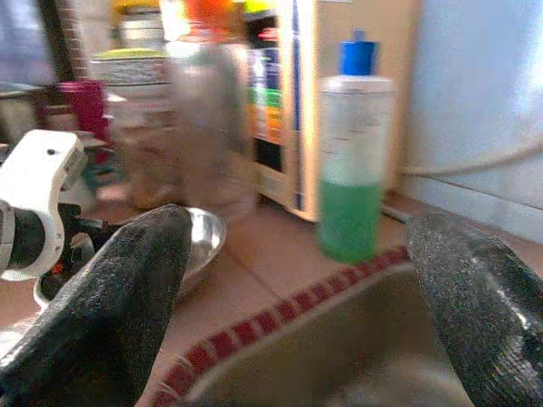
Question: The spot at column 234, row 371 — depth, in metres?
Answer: ~0.253 metres

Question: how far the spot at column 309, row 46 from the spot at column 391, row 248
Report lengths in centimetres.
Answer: ~21.6 centimetres

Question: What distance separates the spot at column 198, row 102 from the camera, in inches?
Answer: ~15.0 inches

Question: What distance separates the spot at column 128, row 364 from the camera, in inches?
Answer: ~2.5 inches

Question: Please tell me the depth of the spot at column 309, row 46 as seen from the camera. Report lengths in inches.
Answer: ~11.8 inches

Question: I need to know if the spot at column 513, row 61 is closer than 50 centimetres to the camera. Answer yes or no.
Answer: yes

